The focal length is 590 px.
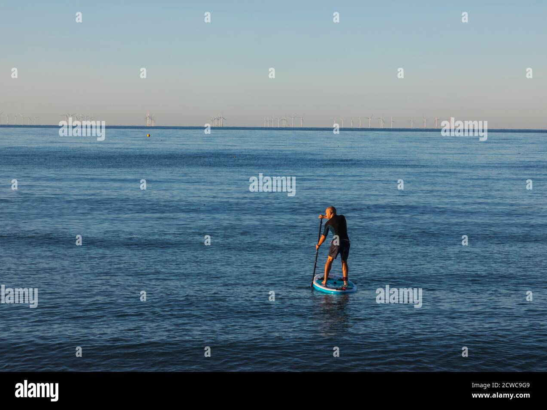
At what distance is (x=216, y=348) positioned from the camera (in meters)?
16.5

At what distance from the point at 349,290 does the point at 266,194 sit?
3594 cm

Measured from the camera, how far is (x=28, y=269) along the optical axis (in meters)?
25.7

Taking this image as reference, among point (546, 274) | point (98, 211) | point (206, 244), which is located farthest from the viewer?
point (98, 211)

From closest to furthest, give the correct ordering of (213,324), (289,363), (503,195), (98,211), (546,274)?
(289,363)
(213,324)
(546,274)
(98,211)
(503,195)

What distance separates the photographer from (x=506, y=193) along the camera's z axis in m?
57.8

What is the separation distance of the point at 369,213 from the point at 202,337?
28797 millimetres

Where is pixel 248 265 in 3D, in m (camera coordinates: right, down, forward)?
(-1.13, 2.75, 26.69)

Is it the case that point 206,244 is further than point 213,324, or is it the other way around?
point 206,244

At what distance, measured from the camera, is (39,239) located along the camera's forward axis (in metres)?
32.7

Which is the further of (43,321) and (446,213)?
(446,213)

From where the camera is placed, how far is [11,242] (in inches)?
1251

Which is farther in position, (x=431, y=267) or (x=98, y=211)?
(x=98, y=211)

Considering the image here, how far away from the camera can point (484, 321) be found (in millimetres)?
18919

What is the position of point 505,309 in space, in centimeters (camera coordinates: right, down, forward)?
(800, 360, 2019)

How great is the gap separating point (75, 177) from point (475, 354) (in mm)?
66217

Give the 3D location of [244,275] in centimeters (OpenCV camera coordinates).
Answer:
(-121, 299, 2467)

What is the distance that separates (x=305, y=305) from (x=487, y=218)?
2586 centimetres

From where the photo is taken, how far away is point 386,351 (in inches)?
647

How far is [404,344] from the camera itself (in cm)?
1693

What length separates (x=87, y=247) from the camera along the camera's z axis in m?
30.5

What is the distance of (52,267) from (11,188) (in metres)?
37.5

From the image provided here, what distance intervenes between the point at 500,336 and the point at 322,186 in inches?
1935
